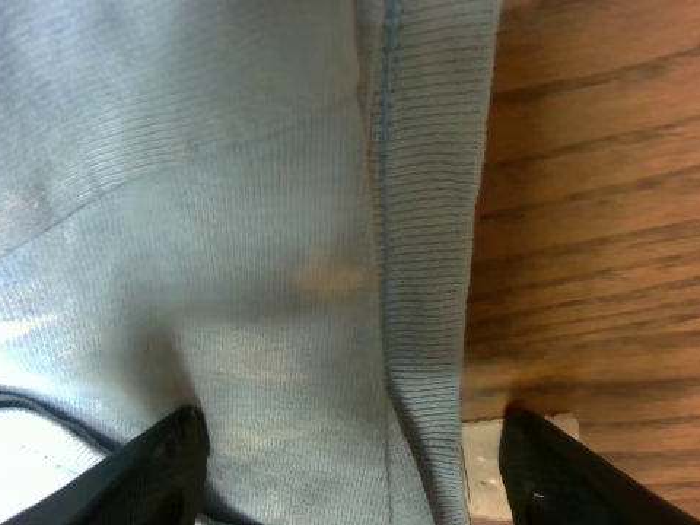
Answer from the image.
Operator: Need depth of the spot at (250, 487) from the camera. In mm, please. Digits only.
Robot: 100
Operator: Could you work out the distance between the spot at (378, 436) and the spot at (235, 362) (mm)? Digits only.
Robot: 32
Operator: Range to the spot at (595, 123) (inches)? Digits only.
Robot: 2.9
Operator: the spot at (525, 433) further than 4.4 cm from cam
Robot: yep
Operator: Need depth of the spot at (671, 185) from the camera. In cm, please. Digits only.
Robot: 7.6
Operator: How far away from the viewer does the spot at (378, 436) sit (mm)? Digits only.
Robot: 93
